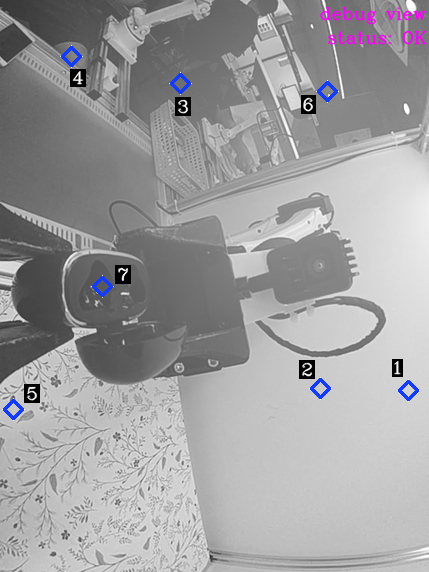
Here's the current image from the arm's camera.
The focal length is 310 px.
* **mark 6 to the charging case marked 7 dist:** 539 cm
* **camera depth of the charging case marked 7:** 9 cm
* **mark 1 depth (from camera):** 55 cm
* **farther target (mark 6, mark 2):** mark 6
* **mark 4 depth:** 56 cm
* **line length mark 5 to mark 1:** 73 cm
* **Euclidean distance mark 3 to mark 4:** 343 cm
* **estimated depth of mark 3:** 332 cm
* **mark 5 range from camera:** 33 cm
